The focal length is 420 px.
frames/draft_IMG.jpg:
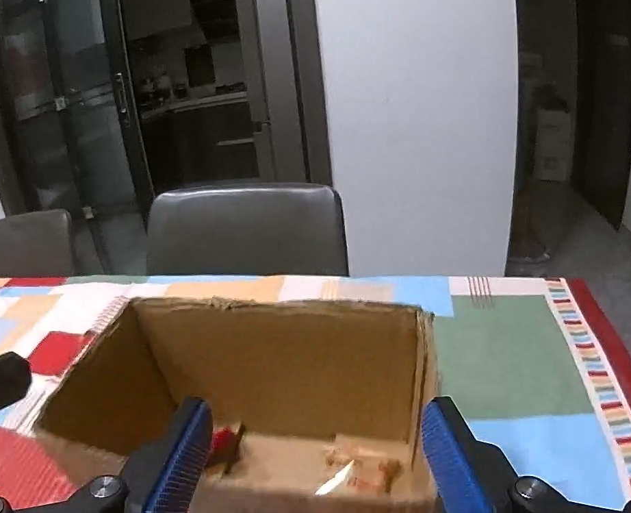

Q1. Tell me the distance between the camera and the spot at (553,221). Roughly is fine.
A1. about 242 centimeters

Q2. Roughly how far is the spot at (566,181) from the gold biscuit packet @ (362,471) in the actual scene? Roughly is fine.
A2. about 345 centimeters

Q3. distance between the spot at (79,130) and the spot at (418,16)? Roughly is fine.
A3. about 137 centimeters

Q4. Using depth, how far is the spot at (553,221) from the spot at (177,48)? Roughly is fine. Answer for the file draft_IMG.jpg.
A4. about 340 centimeters

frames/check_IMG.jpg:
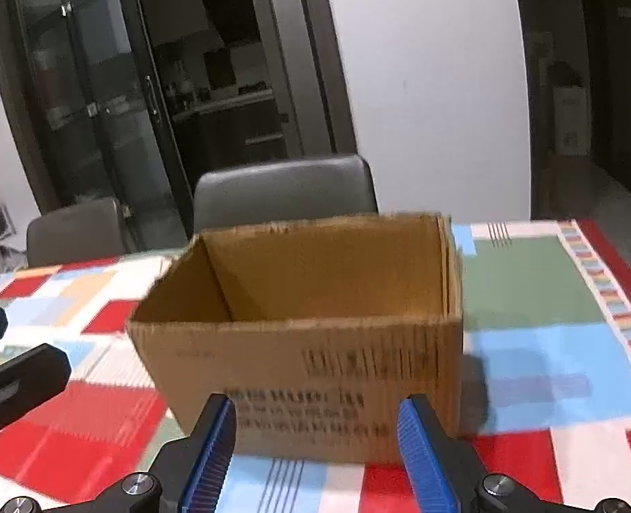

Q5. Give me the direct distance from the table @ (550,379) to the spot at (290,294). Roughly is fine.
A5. about 27 centimeters

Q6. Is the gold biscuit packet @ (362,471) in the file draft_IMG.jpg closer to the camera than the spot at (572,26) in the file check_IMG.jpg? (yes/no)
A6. yes

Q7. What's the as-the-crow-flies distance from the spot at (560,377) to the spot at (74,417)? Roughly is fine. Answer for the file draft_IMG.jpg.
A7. about 45 centimeters

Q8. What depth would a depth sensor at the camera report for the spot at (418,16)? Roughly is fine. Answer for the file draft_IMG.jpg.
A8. about 107 centimeters

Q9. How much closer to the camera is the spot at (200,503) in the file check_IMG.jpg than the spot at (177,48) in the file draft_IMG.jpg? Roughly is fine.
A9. 332 centimeters

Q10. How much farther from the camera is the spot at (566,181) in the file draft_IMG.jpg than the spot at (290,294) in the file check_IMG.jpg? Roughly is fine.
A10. 258 centimeters

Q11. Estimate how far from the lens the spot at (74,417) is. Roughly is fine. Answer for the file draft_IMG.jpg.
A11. about 24 centimeters

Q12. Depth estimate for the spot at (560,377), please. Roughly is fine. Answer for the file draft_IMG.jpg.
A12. about 39 centimeters

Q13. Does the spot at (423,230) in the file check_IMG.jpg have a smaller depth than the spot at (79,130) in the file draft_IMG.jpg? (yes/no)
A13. yes

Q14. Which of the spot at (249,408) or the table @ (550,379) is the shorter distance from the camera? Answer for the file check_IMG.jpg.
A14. the spot at (249,408)

